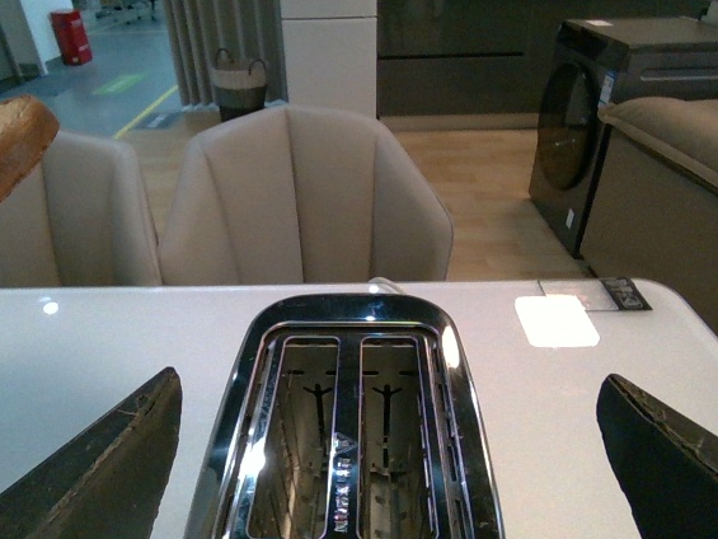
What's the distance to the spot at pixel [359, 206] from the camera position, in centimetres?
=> 90.5 centimetres
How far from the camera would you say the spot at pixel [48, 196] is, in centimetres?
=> 83.5 centimetres
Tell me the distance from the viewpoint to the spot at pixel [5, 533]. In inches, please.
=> 2.3 inches
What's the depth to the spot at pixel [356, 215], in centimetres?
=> 90.9 centimetres
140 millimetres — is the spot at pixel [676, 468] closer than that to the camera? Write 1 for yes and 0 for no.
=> 1
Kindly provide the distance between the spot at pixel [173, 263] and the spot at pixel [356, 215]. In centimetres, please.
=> 32.4 centimetres
